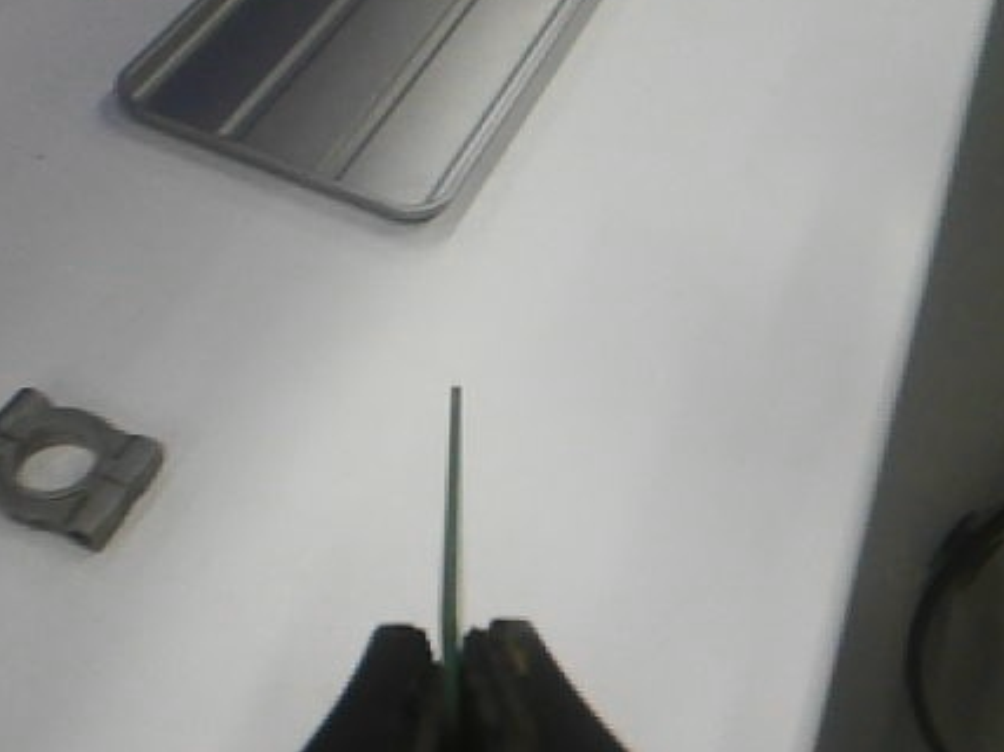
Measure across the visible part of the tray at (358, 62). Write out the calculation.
Actual size ≈ 17.9 cm
Edges: (123, 74), (544, 74)
Size in the image = 544 - 123 = 421 px
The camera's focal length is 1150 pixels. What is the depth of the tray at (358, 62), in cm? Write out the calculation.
Depth = focal length * actual size / size in the image = 1150 * 17.9 / 421 = 48.9 cm
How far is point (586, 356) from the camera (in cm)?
41.7
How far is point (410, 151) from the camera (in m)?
0.470
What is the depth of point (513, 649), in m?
0.114
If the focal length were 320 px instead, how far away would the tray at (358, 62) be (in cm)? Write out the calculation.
Depth = focal length * actual size / size in the image = 320 * 17.9 / 421 = 13.6 cm
